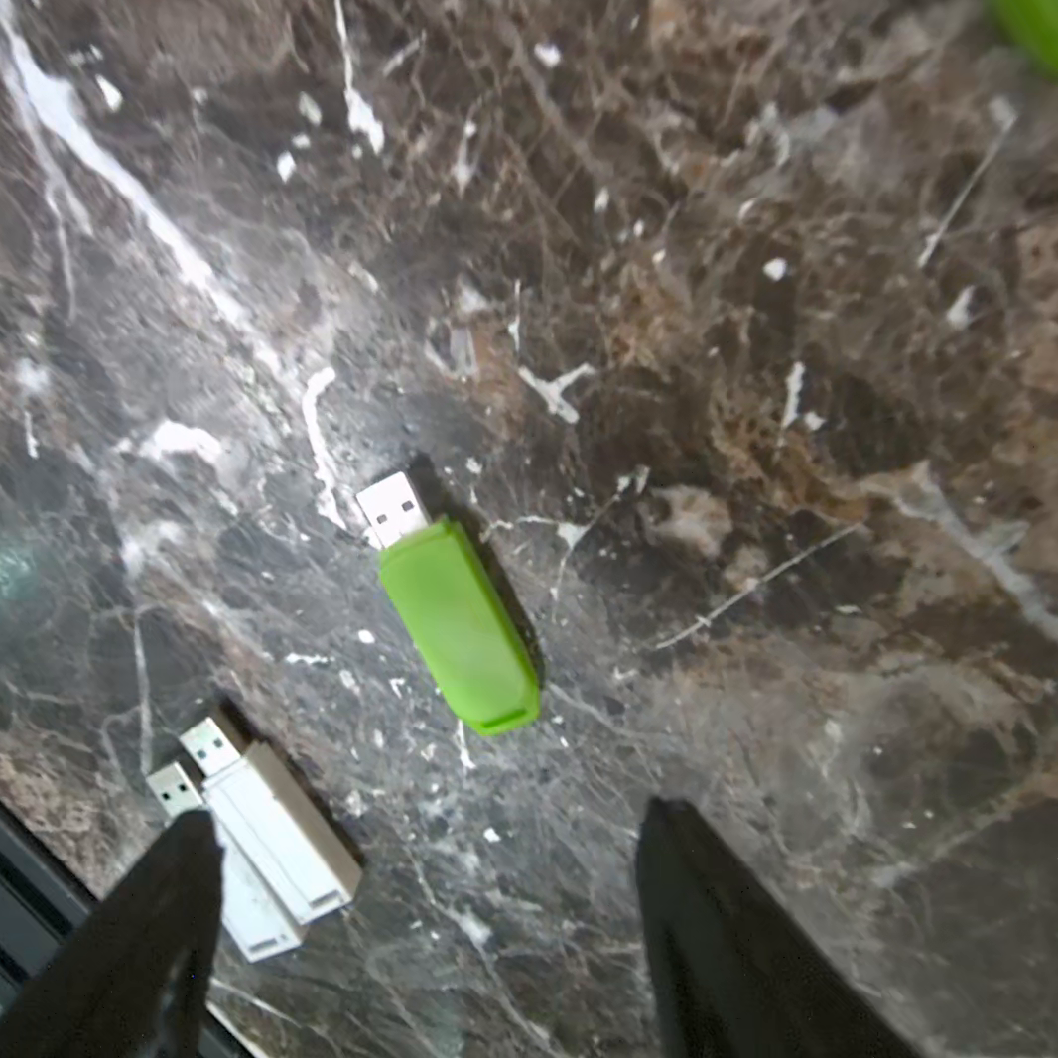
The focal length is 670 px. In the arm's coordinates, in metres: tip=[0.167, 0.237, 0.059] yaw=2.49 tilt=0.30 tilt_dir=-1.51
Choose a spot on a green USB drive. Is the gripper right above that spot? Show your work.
Green USB drive: pixel (433, 574)
Going straight down, the gripper lands at: (481, 675)
Gap right in the image ≈ -0.010 m
Gap up in the image ≈ 0.020 m
Image right, in the arm's axes = (cos(yaw), sin(yaw)) = (cos(2.49), sin(2.49)) = (-0.795, 0.606)
Image up, in the arm's axes = (-sin(yaw), cos(yaw)) = (-0.606, -0.795)
Move = gap right × image right + gap up × image up = -0.010 × (-0.795, 0.606) + 0.020 × (-0.606, -0.795) = (-0.004, -0.022) m
Goal = tip + move = (0.167, 0.237) + (-0.004, -0.022) = (0.163, 0.215) m
Distance to move = √((-0.004)² + (-0.022)²) = 0.022 m
Lined up (within 0.02 m)? 0.022 ≥ 0.02, so no
